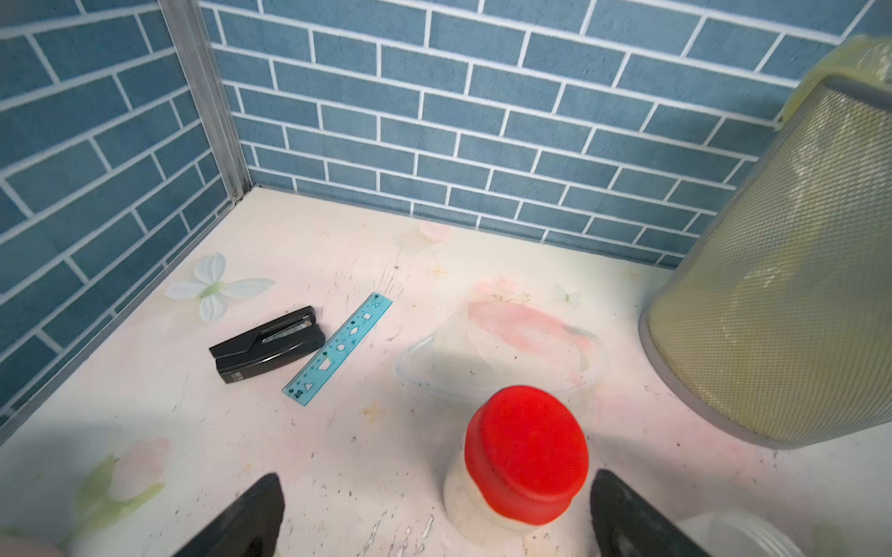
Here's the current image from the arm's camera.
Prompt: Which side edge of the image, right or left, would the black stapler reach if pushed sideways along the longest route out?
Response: Right.

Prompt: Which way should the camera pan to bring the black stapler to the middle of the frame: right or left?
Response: Left.

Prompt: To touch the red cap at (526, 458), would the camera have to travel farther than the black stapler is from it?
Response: No.

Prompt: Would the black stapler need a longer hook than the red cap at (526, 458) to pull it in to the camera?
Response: Yes.

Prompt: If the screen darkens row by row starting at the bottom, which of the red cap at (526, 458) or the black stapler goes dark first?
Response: The red cap.

